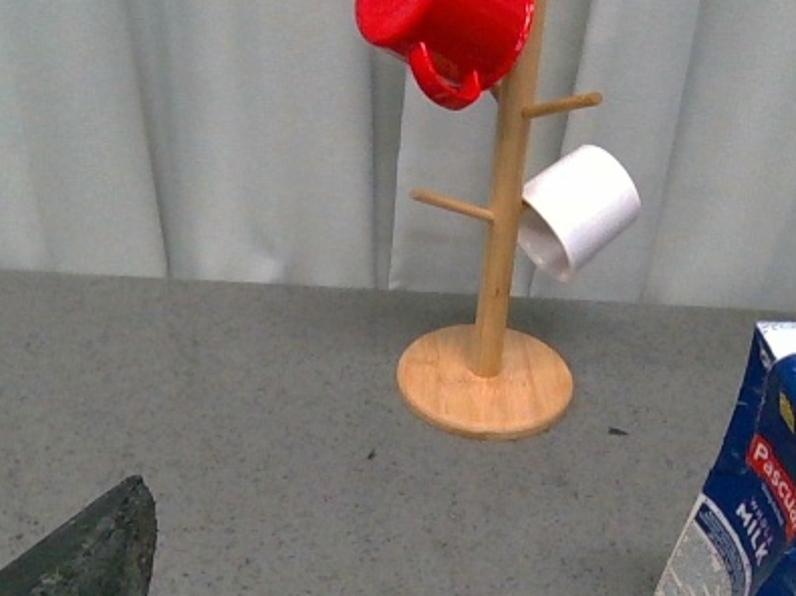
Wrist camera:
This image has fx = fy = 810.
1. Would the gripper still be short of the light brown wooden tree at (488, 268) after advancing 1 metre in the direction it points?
No
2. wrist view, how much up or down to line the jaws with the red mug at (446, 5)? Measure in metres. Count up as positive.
0.022
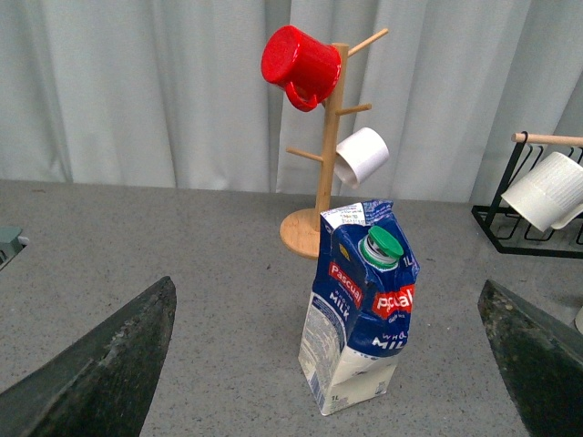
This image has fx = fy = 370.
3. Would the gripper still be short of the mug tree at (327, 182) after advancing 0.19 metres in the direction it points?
Yes
